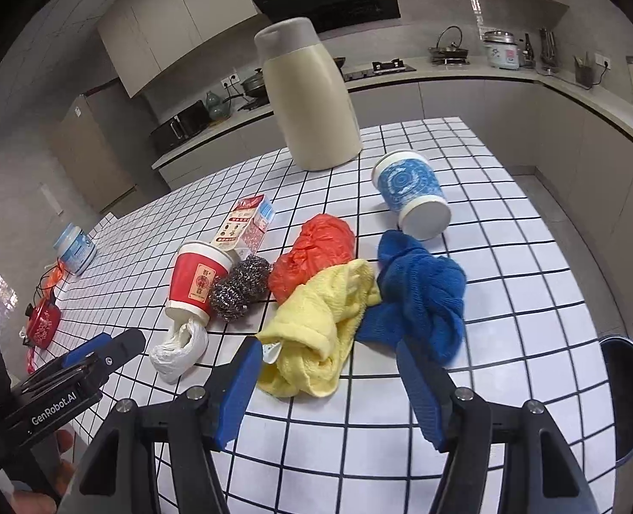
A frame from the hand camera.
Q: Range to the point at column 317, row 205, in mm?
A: 357 mm
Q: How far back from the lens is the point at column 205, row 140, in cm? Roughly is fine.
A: 170 cm
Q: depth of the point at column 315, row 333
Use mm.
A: 158 mm
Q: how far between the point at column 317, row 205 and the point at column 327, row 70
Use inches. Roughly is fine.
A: 8 in
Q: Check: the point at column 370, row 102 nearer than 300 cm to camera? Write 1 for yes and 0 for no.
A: 1
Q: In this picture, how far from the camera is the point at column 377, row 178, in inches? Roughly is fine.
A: 11 in
